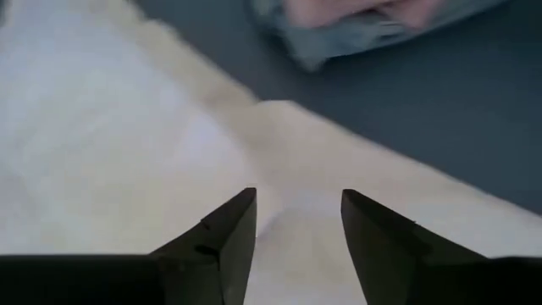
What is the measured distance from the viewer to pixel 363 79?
219mm

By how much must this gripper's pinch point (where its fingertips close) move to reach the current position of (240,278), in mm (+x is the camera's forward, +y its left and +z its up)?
(-31, 19, -17)

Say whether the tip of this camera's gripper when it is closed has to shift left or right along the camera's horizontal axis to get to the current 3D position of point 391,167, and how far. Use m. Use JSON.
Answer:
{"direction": "right", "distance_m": 0.074}

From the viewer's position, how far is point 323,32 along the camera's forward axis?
0.192 metres

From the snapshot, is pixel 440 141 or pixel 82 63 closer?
pixel 440 141

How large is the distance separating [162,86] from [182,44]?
0.049 meters

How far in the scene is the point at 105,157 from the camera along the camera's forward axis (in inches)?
9.07

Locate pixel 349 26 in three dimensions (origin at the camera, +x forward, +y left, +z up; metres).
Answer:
(0.180, -0.052, 0.084)

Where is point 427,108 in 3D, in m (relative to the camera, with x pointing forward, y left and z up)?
(0.202, -0.116, 0.033)

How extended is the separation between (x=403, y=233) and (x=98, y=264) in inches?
2.55

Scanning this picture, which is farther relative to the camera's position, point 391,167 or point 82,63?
point 82,63

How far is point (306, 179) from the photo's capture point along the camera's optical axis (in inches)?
7.82

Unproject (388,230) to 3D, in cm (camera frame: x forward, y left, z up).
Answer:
(7.1, -3.0, -2.0)

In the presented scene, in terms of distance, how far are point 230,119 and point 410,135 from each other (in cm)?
13.7

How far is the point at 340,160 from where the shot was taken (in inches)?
7.84

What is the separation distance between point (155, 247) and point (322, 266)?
0.389 ft

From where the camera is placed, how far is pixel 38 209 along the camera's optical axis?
222 mm

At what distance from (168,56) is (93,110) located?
84 mm

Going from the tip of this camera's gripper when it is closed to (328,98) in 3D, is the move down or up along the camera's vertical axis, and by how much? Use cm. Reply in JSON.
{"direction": "up", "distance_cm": 6.2}

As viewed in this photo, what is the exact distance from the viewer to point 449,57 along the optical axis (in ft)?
0.705

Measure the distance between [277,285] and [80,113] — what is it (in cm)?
22.9

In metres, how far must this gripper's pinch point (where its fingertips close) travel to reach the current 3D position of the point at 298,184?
0.089

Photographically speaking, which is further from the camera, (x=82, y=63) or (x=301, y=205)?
(x=82, y=63)

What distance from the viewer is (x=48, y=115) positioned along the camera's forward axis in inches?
9.96

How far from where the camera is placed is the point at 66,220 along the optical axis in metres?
0.215
